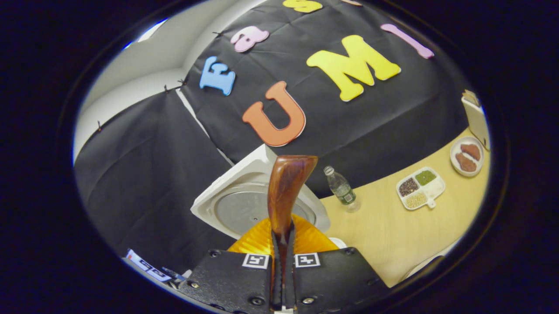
Camera-to-spoon at column 286, row 191 range, in inches? Number only.

3.5

Range to the spot at pixel column 236, row 130, in inches? Number only.

29.2

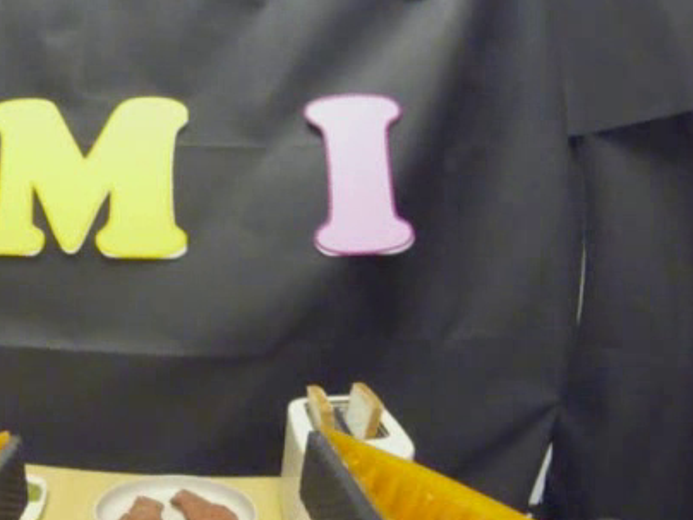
Camera-to-spot at pixel column 371, row 405 range, in inches? Number only.

25.4

Range to the spot at pixel column 561, row 409, in inches? Number only.

39.8

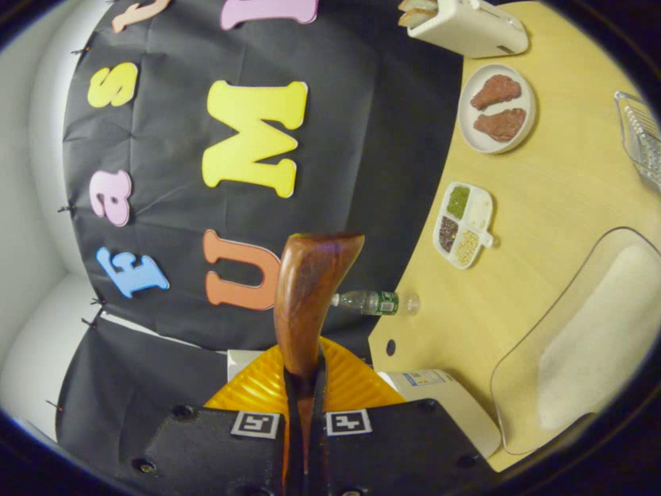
Camera-to-divided dish at column 463, row 224 range, in inches? Number only.

18.8

Range to the spot at pixel column 237, row 189, in inches? Number only.

26.7

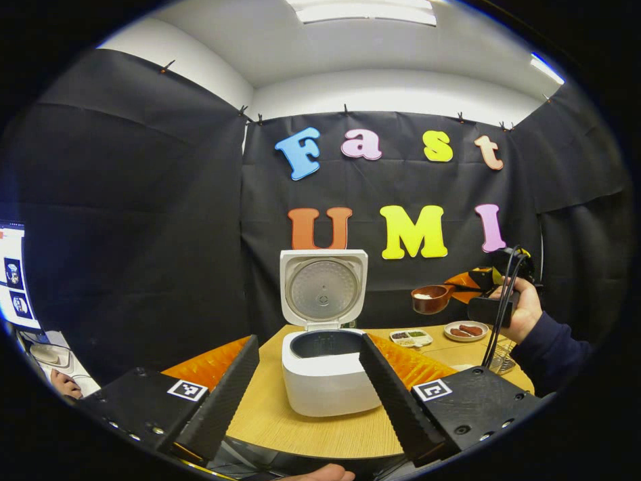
Camera-to-spot at pixel column 345, row 95 range, in inches? Number only.

59.2

Range to the white rice cooker at column 328, row 383, in inches? Number only.

11.2

